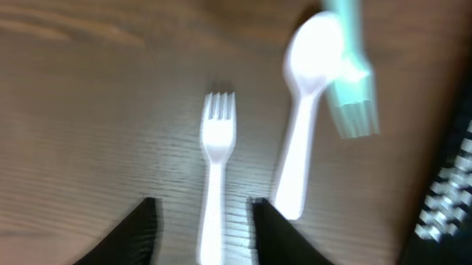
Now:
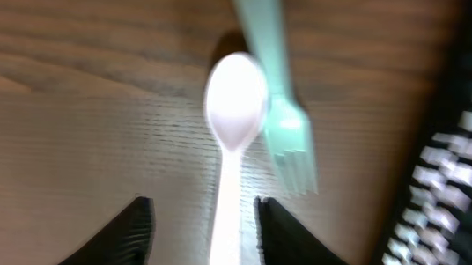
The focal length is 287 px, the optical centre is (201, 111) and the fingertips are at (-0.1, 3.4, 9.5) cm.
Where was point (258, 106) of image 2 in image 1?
[337, 57]
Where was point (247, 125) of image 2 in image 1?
[324, 73]
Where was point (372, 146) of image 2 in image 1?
[418, 100]
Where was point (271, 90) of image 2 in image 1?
[345, 46]
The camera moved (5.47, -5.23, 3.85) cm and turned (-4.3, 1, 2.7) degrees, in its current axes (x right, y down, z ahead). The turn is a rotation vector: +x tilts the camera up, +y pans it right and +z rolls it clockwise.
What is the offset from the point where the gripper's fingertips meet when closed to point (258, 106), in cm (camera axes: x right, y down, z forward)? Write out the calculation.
Same point in image 1: (337, 57)
Lens distortion: small
Corrected for the turn = (337, 57) rotated by (4.3, -1, -2.7) degrees = (330, 29)
Shift in y = 29 - 106 = -77 px
Pixels from centre = 29 - 111 = -82 px
Depth = (focal length * move down - pixels from centre * move ahead) / shift = (287 * (-5.23) - (-82) * 3.85) / (-77) = (-1501.01 - (-315.7)) / (-77) = -1185.31 / (-77) = 15.4 cm
Right of the camera = (x - centre x) * depth / focal length = (258 - 201) * 15.4 / 287 = 3.1 cm
Down from the camera = (y - centre y) * depth / focal length = (106 - 111) * 15.4 / 287 = -0.3 cm
Offset = (right, down, depth) - fingertips = (3.1, -0.3, 15.4) - (-0.1, 3.4, 9.5) = (3.2, -3.7, 5.9) cm
Between the fingers? no
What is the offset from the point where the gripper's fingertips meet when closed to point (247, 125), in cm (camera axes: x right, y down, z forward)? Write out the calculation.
Same point in image 1: (324, 73)
Lens distortion: small
Corrected for the turn = (324, 73) rotated by (4.3, -1, -2.7) degrees = (317, 45)
Shift in y = 45 - 125 = -80 px
Pixels from centre = 45 - 111 = -66 px
Depth = (focal length * move down - pixels from centre * move ahead) / shift = (287 * (-5.23) - (-66) * 3.85) / (-80) = (-1501.01 - (-254.1)) / (-80) = -1246.91 / (-80) = 15.6 cm
Right of the camera = (x - centre x) * depth / focal length = (247 - 201) * 15.6 / 287 = 2.5 cm
Down from the camera = (y - centre y) * depth / focal length = (125 - 111) * 15.6 / 287 = 0.8 cm
Offset = (right, down, depth) - fingertips = (2.5, 0.8, 15.6) - (-0.1, 3.4, 9.5) = (2.6, -2.6, 6.1) cm
Between the fingers? no
